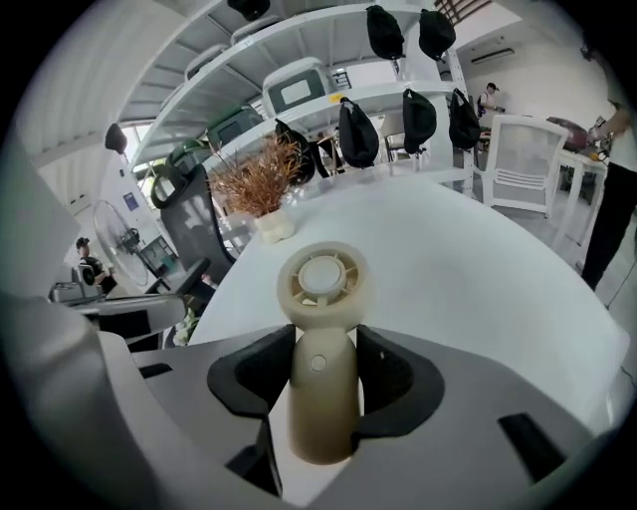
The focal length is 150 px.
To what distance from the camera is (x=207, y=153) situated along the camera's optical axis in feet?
2.157

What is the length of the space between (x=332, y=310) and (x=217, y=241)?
0.680 metres

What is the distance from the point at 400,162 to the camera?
926mm

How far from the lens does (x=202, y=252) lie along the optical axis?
618 millimetres

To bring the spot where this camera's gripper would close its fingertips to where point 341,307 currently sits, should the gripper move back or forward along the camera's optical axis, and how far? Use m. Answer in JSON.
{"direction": "back", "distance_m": 0.019}

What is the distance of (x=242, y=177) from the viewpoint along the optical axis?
28.8cm

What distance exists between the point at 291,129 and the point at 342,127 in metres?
0.196

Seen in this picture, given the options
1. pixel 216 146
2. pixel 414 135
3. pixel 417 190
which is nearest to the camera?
pixel 417 190

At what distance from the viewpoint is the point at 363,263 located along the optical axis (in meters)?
0.104

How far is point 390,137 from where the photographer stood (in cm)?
123.6

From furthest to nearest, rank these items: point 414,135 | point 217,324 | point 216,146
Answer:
1. point 216,146
2. point 414,135
3. point 217,324

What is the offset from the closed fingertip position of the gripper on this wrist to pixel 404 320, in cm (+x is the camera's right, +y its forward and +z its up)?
(9.0, 3.1, -1.5)

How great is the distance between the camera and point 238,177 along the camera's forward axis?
11.33 inches

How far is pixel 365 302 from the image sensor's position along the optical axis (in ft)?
0.308

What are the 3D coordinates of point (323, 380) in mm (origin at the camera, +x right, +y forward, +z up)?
(0, 71, -71)

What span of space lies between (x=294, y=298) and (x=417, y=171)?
863 millimetres

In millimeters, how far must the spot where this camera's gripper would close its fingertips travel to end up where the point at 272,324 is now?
115

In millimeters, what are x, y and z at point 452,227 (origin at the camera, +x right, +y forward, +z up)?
(223, 214, 47)

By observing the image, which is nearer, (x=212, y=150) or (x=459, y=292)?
(x=459, y=292)

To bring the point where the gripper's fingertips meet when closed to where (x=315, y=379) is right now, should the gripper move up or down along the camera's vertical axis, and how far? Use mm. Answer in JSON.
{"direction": "down", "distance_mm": 18}

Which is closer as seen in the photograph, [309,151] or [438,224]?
[438,224]

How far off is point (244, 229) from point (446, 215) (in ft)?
2.867

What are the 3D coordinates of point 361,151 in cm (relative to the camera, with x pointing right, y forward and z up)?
(13.5, 47.4, 37.0)

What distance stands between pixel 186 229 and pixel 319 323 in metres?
0.873

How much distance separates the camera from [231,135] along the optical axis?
0.571 m

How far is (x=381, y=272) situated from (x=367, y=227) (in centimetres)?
13.3
